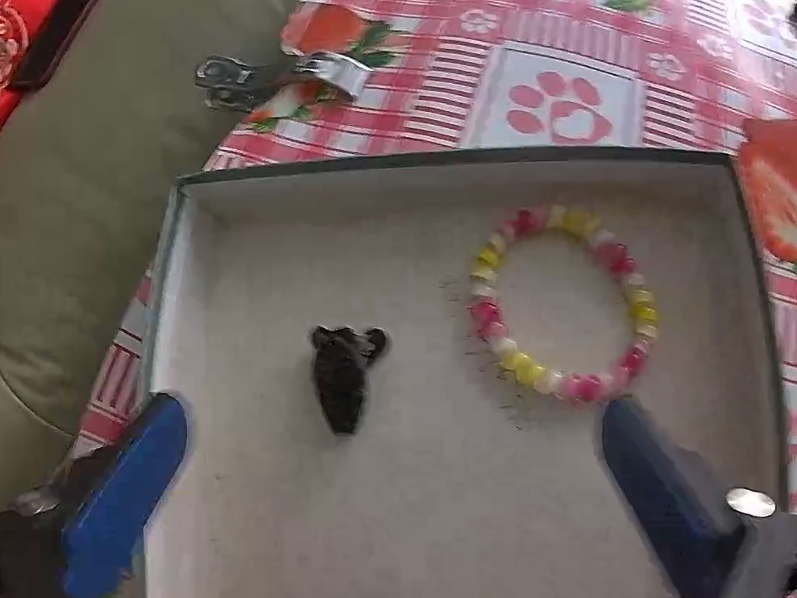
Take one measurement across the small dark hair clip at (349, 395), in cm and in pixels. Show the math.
True span ≈ 3.7 cm
Opposite edges: (349, 328), (349, 434)
Span in pixels = 434 − 328 = 106 px
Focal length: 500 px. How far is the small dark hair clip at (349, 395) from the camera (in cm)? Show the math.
Distance = focal length × true span ÷ span in pixels = 500 × 3.7 ÷ 106 = 17.5 cm
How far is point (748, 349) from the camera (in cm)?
13.9
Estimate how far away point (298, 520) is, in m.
0.15
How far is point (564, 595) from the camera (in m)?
0.13
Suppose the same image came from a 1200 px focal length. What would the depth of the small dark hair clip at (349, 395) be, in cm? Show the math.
Distance = focal length × true span ÷ span in pixels = 1200 × 3.7 ÷ 106 = 41.9 cm
